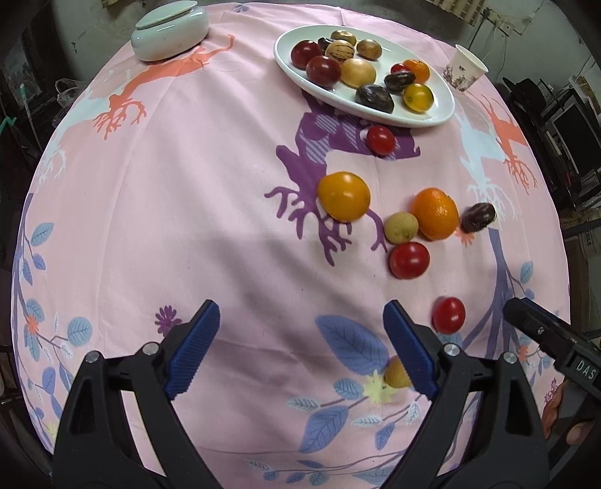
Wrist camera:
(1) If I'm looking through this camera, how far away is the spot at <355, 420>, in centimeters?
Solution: 13.8
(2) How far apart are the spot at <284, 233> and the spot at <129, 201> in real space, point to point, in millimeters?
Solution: 150
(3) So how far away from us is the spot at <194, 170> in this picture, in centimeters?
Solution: 18.6
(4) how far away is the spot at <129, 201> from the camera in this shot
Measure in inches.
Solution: 6.7
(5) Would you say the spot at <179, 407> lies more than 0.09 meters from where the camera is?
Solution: Yes
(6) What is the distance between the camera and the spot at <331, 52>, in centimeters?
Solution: 22.2
